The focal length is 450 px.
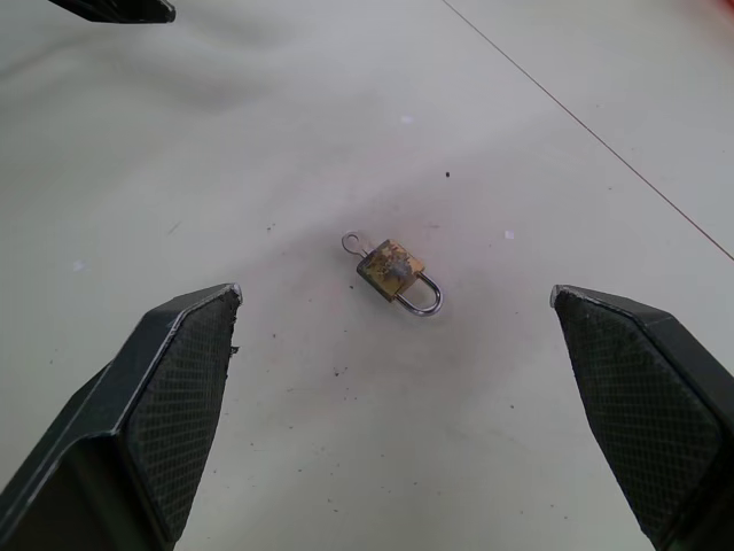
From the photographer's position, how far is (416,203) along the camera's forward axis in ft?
0.795

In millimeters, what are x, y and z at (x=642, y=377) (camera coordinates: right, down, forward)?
(44, 16, 70)

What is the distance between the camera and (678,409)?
0.207 feet

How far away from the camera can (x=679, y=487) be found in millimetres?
63

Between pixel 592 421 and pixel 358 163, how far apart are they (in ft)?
0.646

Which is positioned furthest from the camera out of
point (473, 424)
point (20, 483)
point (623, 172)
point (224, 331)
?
point (623, 172)

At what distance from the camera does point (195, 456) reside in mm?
74

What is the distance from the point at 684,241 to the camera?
24.4 centimetres

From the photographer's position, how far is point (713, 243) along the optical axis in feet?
0.802

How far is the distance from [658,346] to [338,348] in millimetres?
140

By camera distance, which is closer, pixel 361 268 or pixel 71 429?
pixel 71 429

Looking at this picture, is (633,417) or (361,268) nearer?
(633,417)

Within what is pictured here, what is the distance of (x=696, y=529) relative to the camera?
61 mm

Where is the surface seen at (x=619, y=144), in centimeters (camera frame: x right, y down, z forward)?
(16.1, -8.1, 27.9)

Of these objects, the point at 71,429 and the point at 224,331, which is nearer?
the point at 71,429

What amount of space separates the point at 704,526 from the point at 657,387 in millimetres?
18

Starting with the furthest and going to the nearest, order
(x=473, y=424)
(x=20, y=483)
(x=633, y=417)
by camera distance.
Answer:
(x=473, y=424) → (x=633, y=417) → (x=20, y=483)

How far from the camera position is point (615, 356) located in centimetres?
7.8

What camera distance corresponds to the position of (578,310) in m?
0.093

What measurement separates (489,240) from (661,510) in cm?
17.3

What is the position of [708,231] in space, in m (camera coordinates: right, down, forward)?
(0.193, -0.024, 0.248)

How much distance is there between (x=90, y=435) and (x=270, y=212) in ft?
0.617
